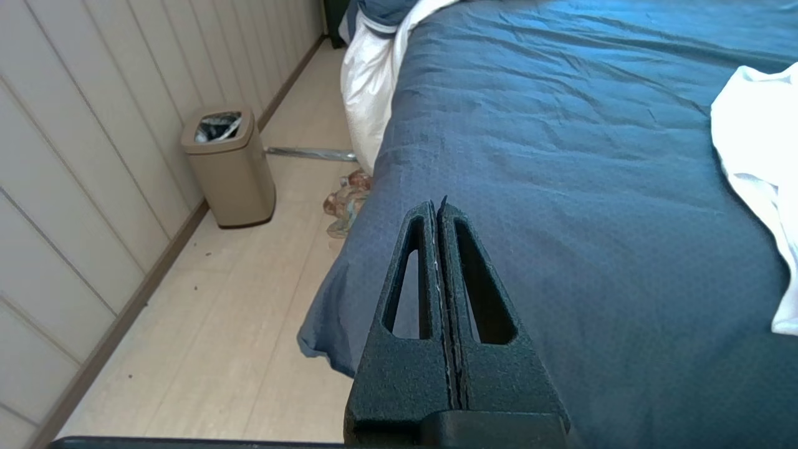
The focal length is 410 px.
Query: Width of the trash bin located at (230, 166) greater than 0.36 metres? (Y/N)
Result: N.
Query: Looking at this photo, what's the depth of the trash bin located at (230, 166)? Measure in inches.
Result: 39.7 inches.
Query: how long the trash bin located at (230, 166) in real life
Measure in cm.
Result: 32.6 centimetres.
